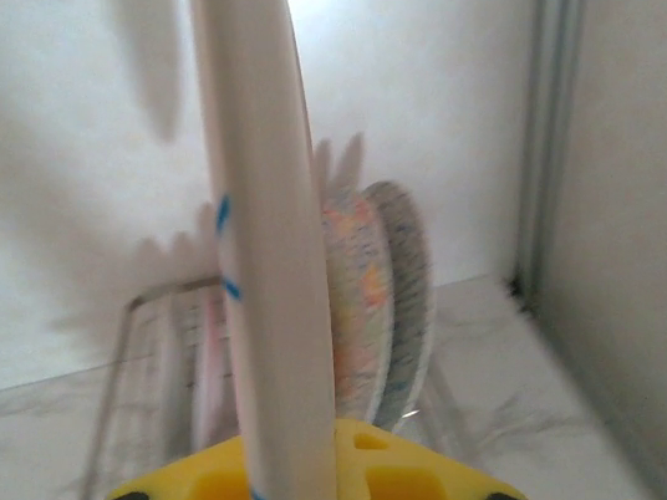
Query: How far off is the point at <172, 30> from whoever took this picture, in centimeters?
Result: 42 cm
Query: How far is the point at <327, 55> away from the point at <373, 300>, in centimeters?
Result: 23 cm
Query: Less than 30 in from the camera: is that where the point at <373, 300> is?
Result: yes
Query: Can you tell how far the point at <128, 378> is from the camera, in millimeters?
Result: 627 mm
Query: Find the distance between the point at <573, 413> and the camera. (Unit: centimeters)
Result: 50 cm
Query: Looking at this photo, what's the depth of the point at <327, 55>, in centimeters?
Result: 45 cm
